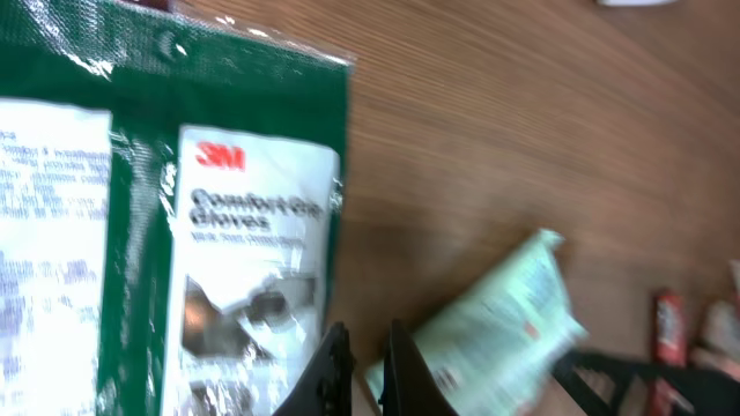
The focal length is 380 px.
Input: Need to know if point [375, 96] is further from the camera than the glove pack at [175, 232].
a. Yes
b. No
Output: a
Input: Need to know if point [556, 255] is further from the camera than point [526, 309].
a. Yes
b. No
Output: a
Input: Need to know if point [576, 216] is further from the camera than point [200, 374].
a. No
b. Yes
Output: b
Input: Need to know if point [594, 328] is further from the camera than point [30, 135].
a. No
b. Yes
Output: b
